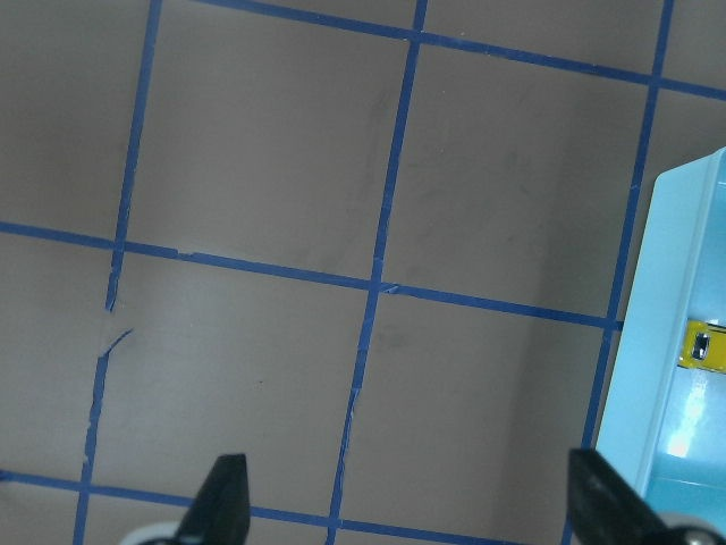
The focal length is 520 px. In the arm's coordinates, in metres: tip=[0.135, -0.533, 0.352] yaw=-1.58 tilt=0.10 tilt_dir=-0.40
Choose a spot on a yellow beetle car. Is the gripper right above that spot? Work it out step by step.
Yellow beetle car: at (705, 343)
Where the gripper would land: (366, 330)
Error right in the image: about 0.316 m
Error up in the image: about -0.016 m
Image right, in the arm's axes = (cos(yaw), sin(yaw)) = (cos(-1.58), sin(-1.58)) = (-0.009, -1.000)
Image up, in the arm's axes = (-sin(yaw), cos(yaw)) = (1.000, -0.009)
Move = error right * image right + error up * image up = 0.316 * (-0.009, -1.000) + (-0.016) * (1.000, -0.009) = (-0.019, -0.316) m
Goal = tip + move = (0.135, -0.533) + (-0.019, -0.316) = (0.116, -0.849) m
Length of the move = sqrt((-0.019)^2 + (-0.316)^2) = 0.317 m
Lined up (within 0.02 m)? 0.317 >= 0.02, so no
